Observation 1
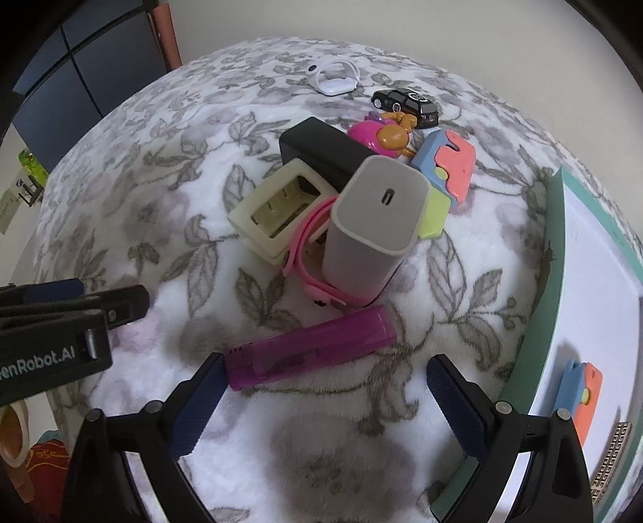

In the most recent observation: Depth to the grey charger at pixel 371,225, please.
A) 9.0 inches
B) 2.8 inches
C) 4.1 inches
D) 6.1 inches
B
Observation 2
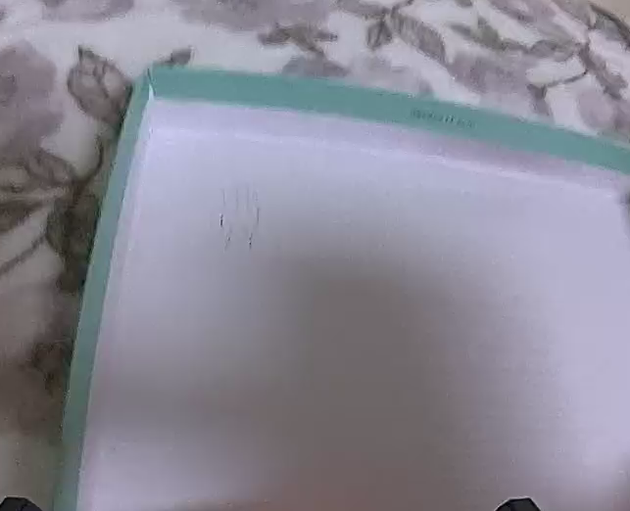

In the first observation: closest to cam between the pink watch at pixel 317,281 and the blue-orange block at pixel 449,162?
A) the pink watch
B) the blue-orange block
A
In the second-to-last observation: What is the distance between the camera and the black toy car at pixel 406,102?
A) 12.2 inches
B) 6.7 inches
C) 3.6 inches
B
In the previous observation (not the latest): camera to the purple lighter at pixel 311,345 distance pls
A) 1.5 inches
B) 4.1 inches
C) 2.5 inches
B
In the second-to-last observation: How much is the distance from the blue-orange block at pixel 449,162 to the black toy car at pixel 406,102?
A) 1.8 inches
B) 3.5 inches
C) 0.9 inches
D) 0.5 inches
B
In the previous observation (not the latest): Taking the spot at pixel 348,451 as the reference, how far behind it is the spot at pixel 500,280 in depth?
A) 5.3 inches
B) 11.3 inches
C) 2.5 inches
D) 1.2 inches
D
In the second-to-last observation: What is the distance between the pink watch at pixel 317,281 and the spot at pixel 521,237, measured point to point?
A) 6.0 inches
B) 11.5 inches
A
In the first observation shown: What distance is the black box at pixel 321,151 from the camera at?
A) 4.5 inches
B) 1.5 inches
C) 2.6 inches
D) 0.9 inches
A
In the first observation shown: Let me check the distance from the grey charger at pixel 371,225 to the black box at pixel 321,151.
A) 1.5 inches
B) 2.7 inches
B
